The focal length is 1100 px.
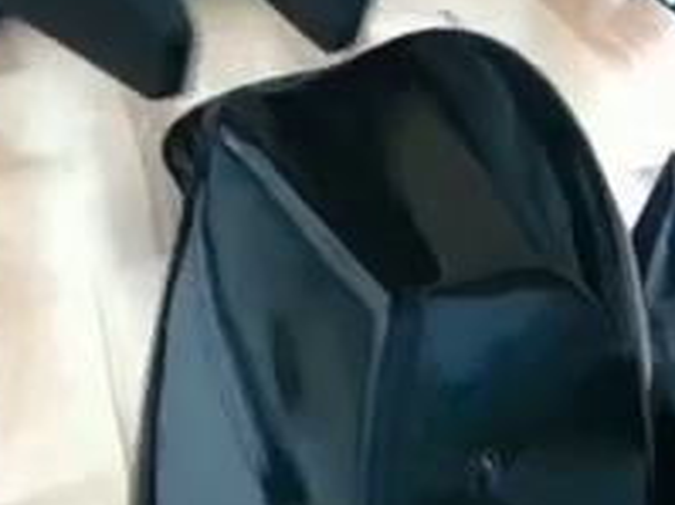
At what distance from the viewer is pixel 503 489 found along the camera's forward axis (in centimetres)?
7.5

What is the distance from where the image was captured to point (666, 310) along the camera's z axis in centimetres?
32.4

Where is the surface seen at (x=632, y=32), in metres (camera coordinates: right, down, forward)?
(0.135, -0.101, 0.488)

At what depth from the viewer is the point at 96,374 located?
347 mm

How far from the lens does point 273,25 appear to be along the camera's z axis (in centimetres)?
52.2

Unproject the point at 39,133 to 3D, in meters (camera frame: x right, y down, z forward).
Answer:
(-0.115, -0.047, 0.464)

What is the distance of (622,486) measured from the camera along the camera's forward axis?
7.5 centimetres

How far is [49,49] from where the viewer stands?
52.0 cm

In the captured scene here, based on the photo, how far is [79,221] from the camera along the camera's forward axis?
411 mm

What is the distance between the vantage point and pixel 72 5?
0.114m

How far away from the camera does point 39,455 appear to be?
324 mm

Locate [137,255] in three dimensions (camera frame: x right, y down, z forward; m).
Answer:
(-0.065, 0.001, 0.393)
